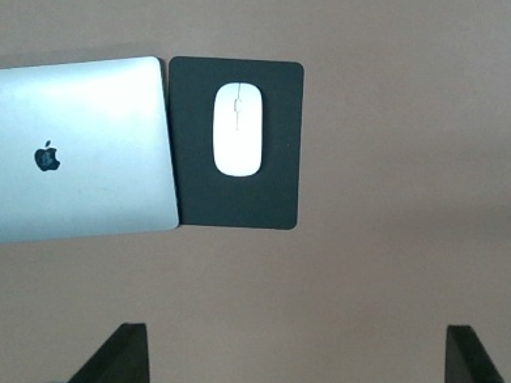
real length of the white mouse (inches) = 4.4
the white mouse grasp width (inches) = 2.3
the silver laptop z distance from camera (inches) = 24.0
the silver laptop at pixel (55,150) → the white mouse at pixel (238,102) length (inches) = 9.0
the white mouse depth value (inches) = 24.0
